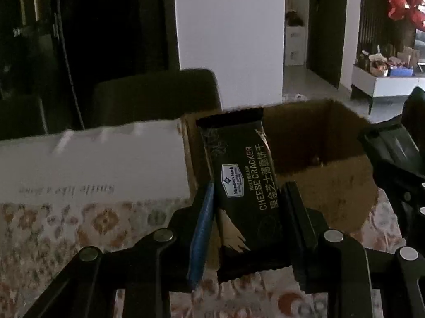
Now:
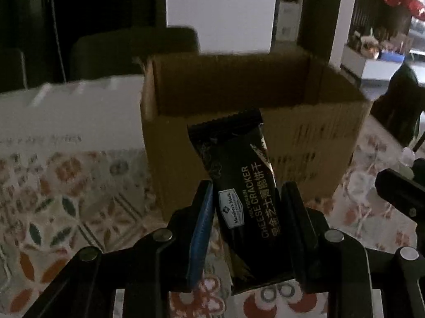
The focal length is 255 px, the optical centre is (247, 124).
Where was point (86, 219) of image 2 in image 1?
hidden
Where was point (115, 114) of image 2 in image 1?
[144, 163]
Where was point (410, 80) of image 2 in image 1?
[423, 103]
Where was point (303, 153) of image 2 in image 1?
[335, 200]
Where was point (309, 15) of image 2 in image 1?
[316, 38]
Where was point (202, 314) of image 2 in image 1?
out of view
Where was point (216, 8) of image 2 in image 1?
[227, 42]
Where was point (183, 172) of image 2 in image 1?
hidden
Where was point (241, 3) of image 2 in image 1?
[250, 36]
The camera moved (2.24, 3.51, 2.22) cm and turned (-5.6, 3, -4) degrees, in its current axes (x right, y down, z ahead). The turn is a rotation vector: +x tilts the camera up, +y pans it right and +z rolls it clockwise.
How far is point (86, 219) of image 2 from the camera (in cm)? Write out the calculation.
Match in image 1: hidden, so can't triangulate
Estimated depth ≈ 25.8 cm
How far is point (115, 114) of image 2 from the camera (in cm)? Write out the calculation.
Match in image 1: (144, 163)
Lens distortion: too large to triangulate
Estimated depth ≈ 45.1 cm
